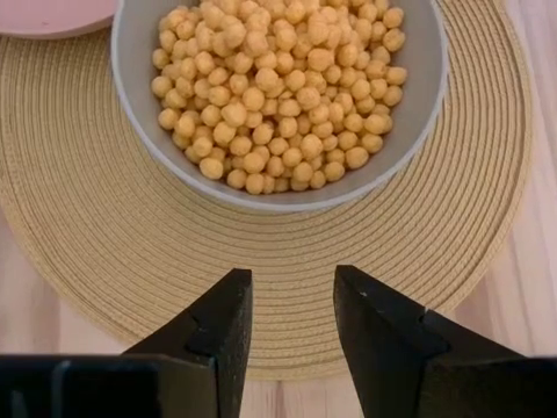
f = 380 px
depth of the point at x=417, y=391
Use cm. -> About 6.4 centimeters from the camera.
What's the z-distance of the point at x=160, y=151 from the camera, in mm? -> 171 millimeters or so.
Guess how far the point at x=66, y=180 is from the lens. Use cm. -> Approximately 22.6 centimeters.
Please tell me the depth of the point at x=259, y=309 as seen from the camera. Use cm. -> That's 22.8 centimeters.
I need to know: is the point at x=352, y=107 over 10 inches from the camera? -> No.
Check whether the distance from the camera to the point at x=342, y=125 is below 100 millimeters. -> No.
